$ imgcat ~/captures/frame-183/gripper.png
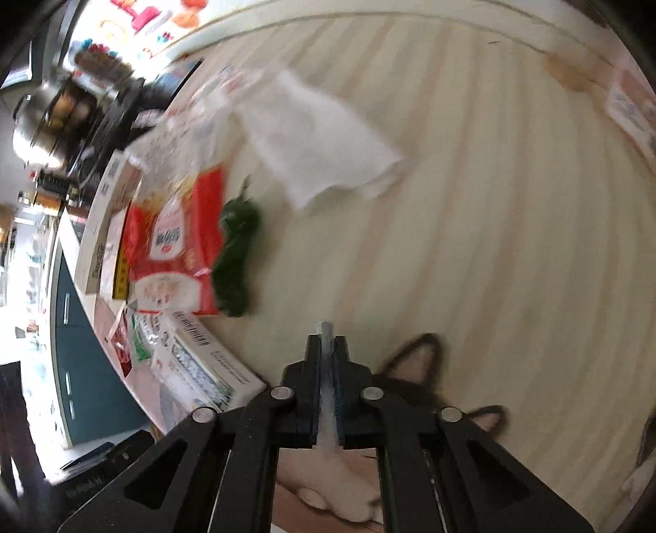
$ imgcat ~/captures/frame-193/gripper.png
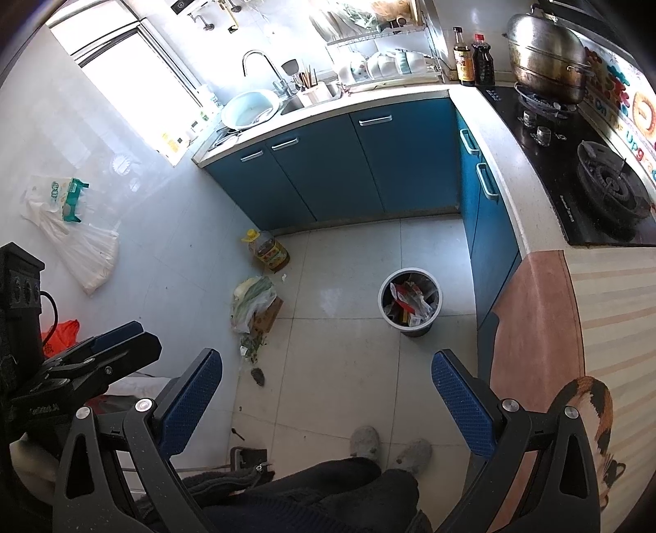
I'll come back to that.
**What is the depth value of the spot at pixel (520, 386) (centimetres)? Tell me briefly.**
It's 31.3cm away.

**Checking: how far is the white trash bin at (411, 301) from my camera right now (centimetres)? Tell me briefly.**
Depth: 96.8cm.

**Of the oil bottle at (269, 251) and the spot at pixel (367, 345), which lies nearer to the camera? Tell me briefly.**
Looks like the spot at pixel (367, 345).

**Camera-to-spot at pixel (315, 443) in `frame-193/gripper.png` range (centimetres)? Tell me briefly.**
Around 102.9cm.

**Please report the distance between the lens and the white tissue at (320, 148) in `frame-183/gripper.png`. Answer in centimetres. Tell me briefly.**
Depth: 14.0cm.

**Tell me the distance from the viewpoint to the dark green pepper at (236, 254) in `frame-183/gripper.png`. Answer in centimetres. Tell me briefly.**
The dark green pepper at (236, 254) in `frame-183/gripper.png` sits about 14.5cm away.

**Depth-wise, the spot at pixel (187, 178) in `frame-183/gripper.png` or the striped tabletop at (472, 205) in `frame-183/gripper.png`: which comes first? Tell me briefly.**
That would be the striped tabletop at (472, 205) in `frame-183/gripper.png`.

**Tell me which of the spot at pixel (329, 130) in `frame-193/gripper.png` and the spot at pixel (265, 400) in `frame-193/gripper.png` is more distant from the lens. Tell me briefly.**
I'd go with the spot at pixel (265, 400) in `frame-193/gripper.png`.

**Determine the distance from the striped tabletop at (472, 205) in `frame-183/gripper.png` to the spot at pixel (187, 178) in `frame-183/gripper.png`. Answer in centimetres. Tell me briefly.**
~22.4cm

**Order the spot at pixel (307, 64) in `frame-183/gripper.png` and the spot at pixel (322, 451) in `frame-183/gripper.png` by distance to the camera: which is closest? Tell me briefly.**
The spot at pixel (322, 451) in `frame-183/gripper.png`.

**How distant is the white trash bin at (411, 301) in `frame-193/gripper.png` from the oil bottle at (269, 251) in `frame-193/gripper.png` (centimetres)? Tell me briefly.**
86.9cm or so.

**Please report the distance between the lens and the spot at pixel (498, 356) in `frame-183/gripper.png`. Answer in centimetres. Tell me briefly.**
10.2cm.

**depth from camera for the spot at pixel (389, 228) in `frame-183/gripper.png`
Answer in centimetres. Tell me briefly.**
12.8cm.

